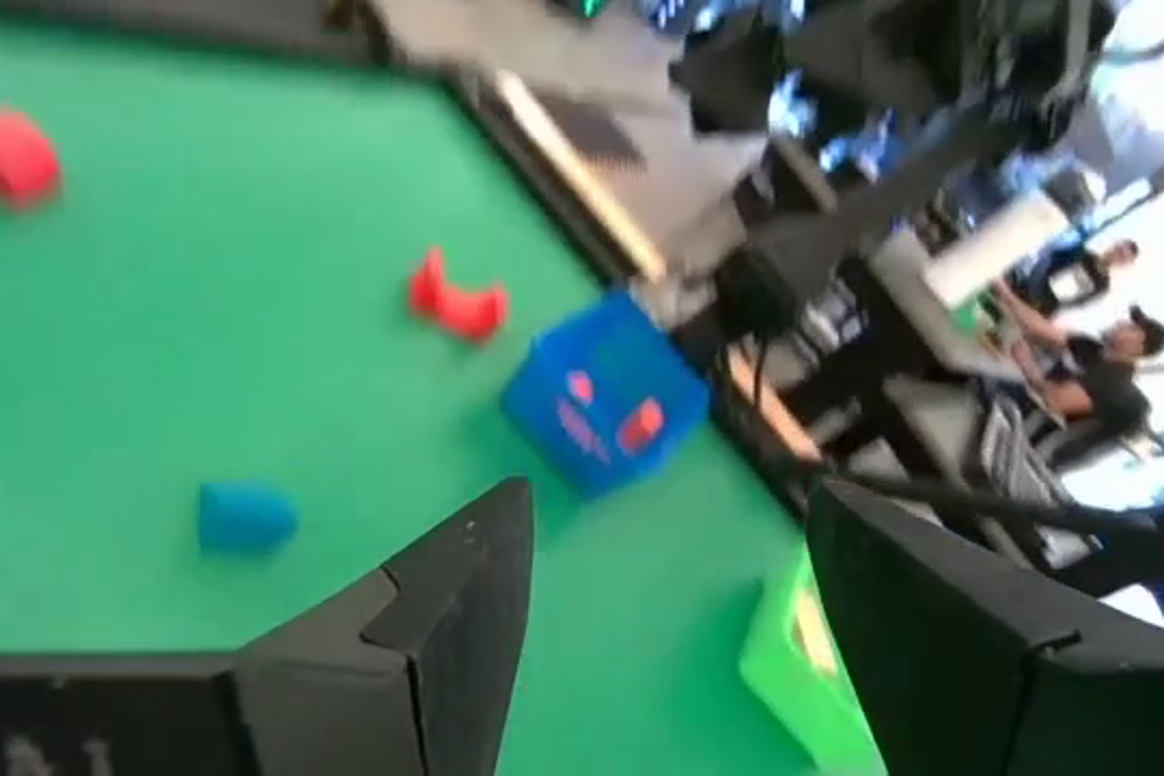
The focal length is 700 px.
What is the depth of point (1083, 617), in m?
0.063
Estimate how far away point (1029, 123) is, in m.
0.584
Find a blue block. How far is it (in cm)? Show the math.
Position in the image: (244, 514)
Edge pixels: (197, 519), (298, 519)
Apparent size = 298 − 197 = 101 px
Physical size ≈ 3.9 cm
Depth = focal length × physical size / apparent size = 700 × 3.9 / 101 = 27.0 cm
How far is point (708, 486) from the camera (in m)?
0.584
